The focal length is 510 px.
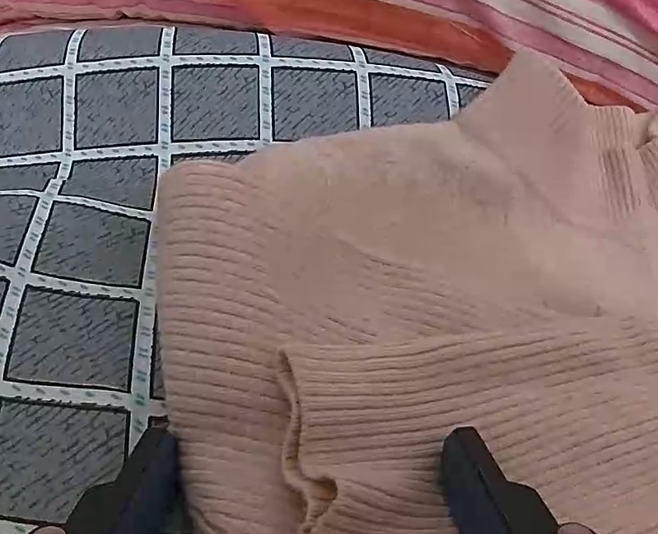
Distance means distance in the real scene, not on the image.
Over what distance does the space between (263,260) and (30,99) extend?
0.14 m

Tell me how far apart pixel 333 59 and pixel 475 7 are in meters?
0.12

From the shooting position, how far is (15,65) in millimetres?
183

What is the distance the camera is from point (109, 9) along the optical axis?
26.5 centimetres

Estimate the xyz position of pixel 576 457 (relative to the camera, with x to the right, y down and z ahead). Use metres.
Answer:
(0.063, 0.047, 0.111)

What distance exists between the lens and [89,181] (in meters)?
0.18

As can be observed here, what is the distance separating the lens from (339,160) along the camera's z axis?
188 mm

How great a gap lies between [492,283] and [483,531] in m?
0.10

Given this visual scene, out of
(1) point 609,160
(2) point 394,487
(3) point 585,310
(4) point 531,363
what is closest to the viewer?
(2) point 394,487

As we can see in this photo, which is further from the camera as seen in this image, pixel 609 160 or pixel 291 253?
pixel 609 160

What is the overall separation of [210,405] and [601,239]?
0.17 m

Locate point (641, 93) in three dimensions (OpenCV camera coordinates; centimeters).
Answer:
(21.2, -12.2, 28.4)

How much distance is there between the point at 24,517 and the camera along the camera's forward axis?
0.09 m

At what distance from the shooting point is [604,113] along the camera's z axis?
23.4cm

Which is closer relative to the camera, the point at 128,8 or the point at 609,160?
the point at 609,160

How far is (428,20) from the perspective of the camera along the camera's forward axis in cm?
27.0

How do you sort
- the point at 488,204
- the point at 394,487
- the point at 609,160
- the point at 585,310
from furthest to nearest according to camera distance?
the point at 609,160
the point at 488,204
the point at 585,310
the point at 394,487

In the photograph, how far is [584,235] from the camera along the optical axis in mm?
197

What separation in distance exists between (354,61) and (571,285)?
0.13 m

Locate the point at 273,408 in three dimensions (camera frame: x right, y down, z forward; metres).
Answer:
(-0.012, 0.032, 0.111)

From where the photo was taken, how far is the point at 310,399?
10.9 cm

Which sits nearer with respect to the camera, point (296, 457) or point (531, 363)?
point (296, 457)
